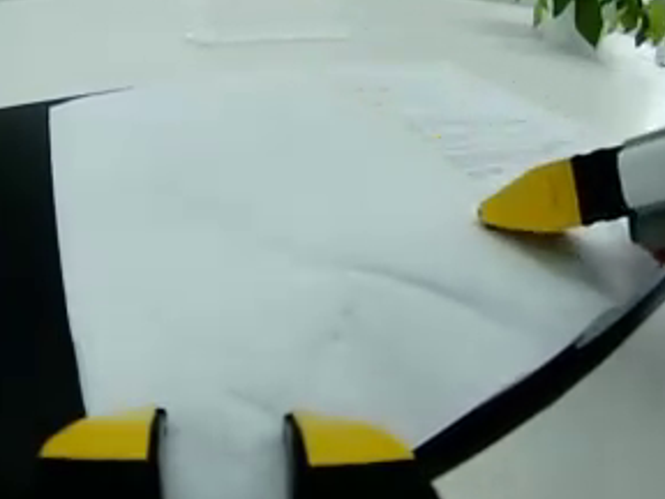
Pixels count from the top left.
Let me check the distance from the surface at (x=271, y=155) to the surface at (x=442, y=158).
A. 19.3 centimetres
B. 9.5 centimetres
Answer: B. 9.5 centimetres
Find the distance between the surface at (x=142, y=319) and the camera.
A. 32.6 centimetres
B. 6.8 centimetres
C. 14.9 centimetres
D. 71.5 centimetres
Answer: C. 14.9 centimetres
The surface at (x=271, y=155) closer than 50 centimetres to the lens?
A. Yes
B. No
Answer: A. Yes
